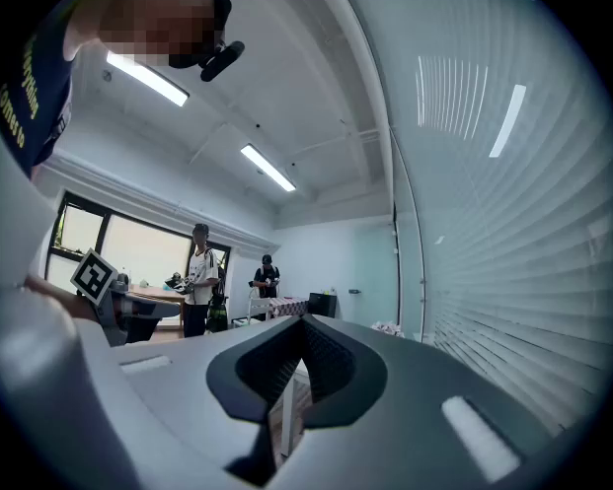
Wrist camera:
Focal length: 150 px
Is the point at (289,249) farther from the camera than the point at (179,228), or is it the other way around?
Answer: point at (289,249)
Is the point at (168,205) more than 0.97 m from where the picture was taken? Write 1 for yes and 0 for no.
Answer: 1
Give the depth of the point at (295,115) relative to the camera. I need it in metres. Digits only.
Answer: 1.9
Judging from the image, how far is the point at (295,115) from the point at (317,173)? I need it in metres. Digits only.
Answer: 1.4
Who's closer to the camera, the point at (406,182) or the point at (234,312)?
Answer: point at (406,182)
